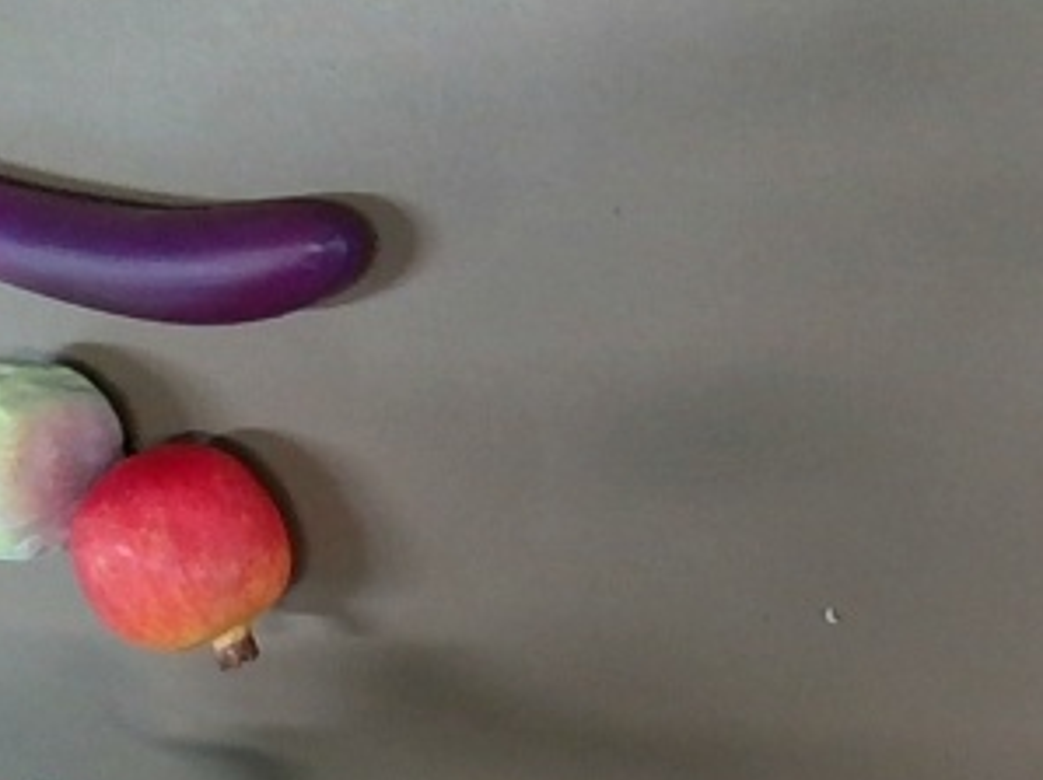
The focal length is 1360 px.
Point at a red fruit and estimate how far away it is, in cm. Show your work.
Position in the image: (180, 543)
Edges: (72, 521), (289, 573)
Size in pixels = sqrt((289 - 72)^2 + (573 - 521)^2) = 223 px
True size: about 7.9 cm
Depth = focal length * true size / size in pixels = 1360 * 7.9 / 223 = 48.2 cm
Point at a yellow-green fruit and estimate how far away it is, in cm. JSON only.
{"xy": [8, 438], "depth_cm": 49.1}
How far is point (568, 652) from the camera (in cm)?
51.4
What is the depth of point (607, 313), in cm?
45.0
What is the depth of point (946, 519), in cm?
43.5
